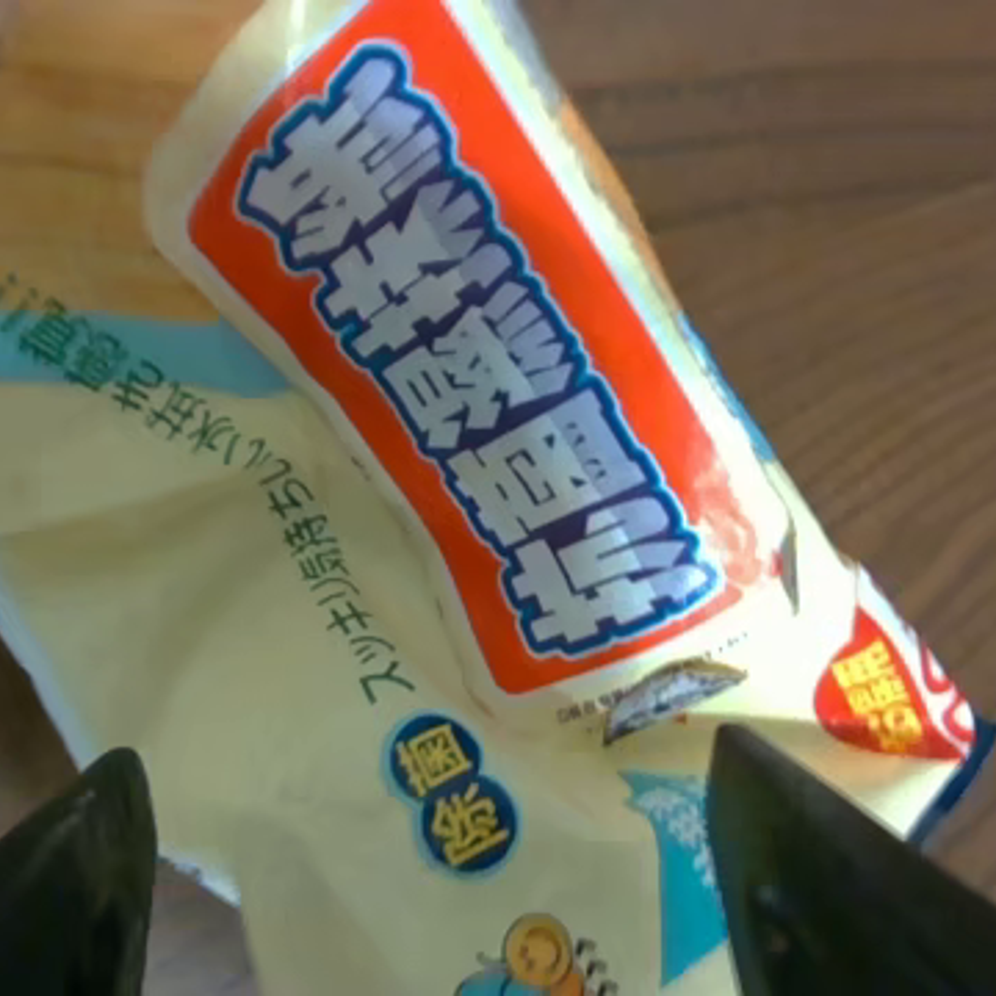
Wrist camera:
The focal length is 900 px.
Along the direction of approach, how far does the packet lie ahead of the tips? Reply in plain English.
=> That'd be 27 millimeters.
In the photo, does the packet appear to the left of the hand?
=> Yes.
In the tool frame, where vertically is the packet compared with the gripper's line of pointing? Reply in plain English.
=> Move 6 millimeters up.
